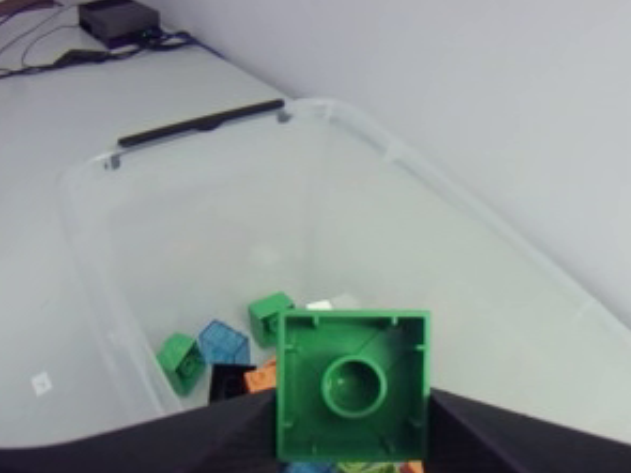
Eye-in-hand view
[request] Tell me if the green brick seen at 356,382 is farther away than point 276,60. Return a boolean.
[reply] False
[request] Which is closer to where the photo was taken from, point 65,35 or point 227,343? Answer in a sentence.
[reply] Depth-wise, of point 65,35 and point 227,343, the nearer is point 227,343.
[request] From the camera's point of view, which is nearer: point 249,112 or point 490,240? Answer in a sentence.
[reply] When point 249,112 and point 490,240 are compared by distance to the camera, the closer is point 490,240.
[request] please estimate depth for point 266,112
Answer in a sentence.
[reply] Point 266,112 lies at roughly 29.0 centimetres from the camera.
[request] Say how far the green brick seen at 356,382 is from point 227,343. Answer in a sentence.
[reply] distance from the green brick seen at 356,382 to point 227,343 is roughly 24.8 centimetres
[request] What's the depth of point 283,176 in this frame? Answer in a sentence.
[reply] Along the camera's viewing axis, point 283,176 is 32.3 centimetres out.
